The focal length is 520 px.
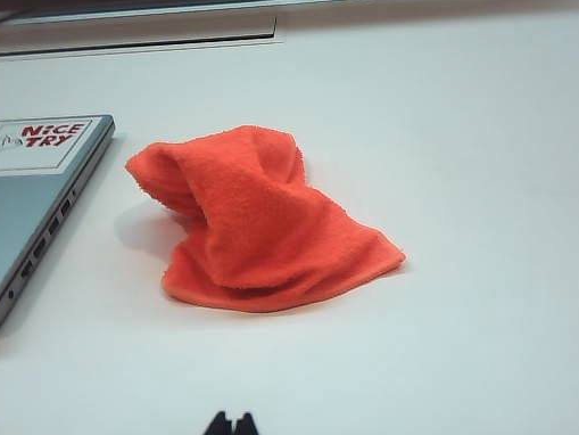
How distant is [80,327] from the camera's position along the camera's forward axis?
10.51 inches

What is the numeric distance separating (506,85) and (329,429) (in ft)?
1.20

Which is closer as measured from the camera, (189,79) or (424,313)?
(424,313)

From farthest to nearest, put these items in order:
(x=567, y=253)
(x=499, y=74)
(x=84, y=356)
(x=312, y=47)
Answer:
(x=312, y=47), (x=499, y=74), (x=567, y=253), (x=84, y=356)

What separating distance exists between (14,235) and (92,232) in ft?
0.15

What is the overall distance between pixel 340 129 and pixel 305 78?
116mm

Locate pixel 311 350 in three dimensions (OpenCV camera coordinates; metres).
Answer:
(0.010, 0.063, 0.245)

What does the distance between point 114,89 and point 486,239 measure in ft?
1.30

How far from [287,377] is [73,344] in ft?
0.36

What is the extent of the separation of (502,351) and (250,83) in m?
0.36

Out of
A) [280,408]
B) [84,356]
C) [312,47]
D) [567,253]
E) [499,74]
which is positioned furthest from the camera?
[312,47]

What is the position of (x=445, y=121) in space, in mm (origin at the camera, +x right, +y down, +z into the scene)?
(125, -77, 420)

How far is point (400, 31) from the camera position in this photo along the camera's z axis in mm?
602

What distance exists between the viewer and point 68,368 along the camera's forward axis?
0.25 metres

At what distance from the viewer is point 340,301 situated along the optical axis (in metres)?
0.27

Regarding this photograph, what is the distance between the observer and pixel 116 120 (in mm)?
470

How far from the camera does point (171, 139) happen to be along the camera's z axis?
0.43 m

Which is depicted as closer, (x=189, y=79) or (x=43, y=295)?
(x=43, y=295)

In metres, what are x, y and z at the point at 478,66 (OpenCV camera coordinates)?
(0.180, -0.144, 0.503)

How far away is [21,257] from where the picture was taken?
288mm

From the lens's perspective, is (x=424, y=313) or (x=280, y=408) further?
(x=424, y=313)

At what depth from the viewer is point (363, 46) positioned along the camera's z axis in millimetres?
574

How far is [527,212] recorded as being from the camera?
31.7 cm
